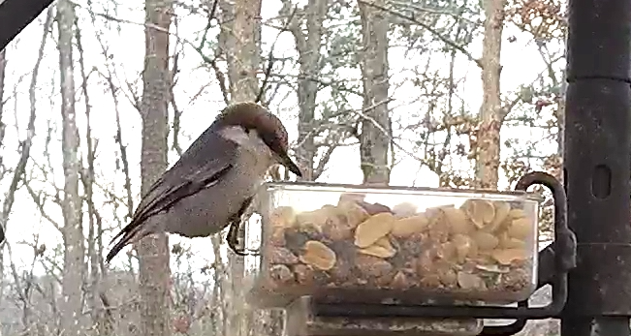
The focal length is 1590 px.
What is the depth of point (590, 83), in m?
0.647
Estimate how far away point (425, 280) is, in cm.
60.5
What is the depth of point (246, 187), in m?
0.684
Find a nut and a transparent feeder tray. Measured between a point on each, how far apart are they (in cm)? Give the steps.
Nut: pixel (373, 229), depth ≈ 60.7 cm
Transparent feeder tray: pixel (394, 246), depth ≈ 60.6 cm
Offset in the image plane ≈ 1.0 cm
Depth offset = 60.7 - 60.6 = 0.1 cm
Total distance = √(offset in the image plane² + depth offset²) = √(1.0² + 0.1²) = 1.0 cm
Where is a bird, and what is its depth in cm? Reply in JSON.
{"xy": [212, 179], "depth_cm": 69.9}
